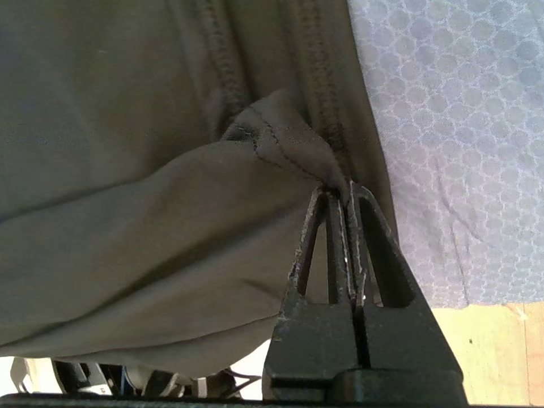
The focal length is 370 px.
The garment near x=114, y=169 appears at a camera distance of 15.1 cm.
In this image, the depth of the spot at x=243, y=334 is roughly 17.8 cm.
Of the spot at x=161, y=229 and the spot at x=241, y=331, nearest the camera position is the spot at x=161, y=229.
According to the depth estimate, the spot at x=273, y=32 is 13.2 cm from the camera.
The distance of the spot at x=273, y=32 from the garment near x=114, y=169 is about 8.1 cm.
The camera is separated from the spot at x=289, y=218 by 14.5 cm.
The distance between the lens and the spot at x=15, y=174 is 16.0 cm.
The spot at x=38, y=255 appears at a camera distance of 17.4 cm.
